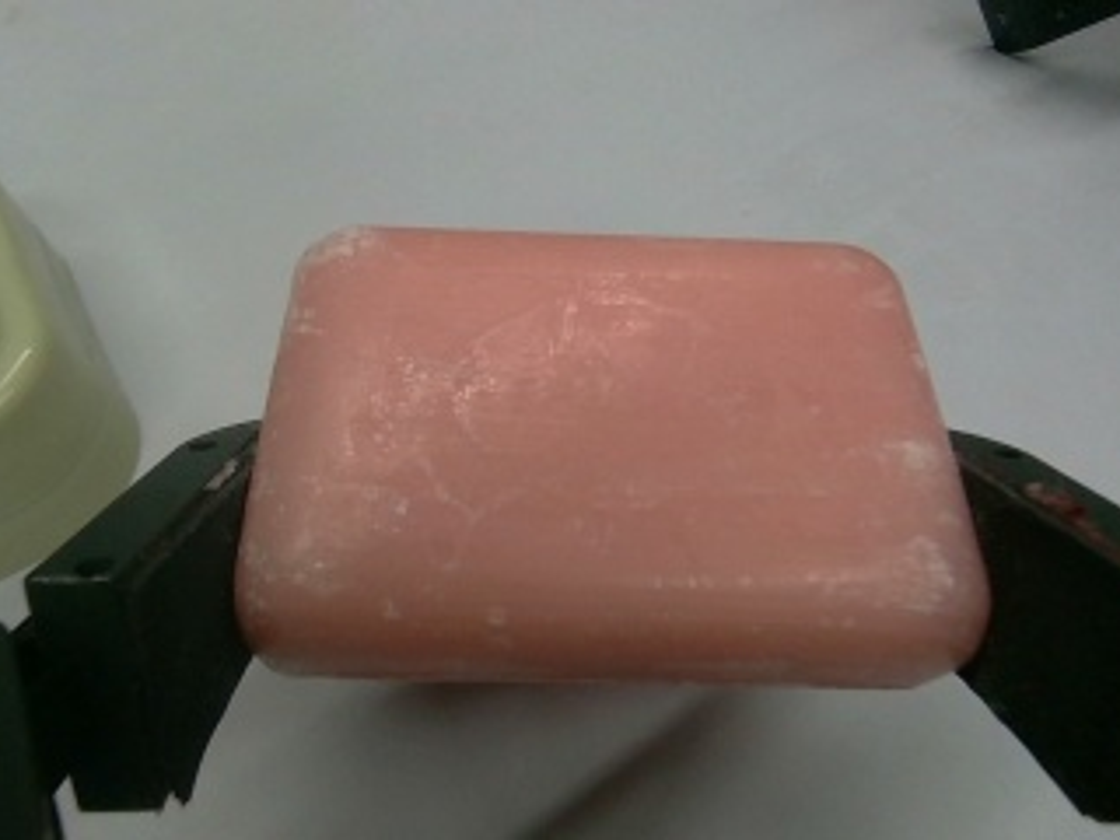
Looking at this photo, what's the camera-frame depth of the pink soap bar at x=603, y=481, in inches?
~2.8 in

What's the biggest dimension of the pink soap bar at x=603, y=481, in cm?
~7.0 cm

